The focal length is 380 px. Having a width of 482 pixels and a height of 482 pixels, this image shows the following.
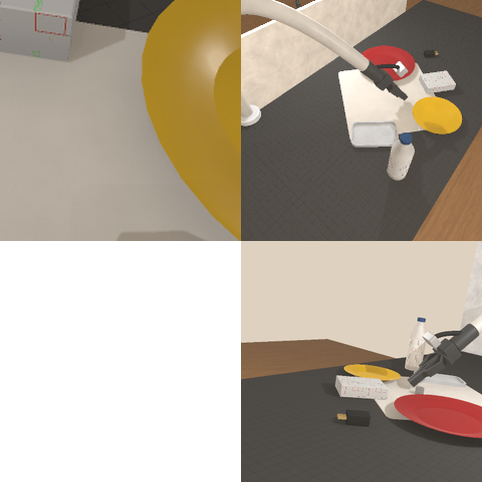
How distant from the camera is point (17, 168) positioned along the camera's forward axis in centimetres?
15.4

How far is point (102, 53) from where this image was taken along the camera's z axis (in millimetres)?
198

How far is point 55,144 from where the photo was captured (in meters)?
0.163

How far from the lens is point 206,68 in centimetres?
19.6

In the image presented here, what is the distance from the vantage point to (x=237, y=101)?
0.190m
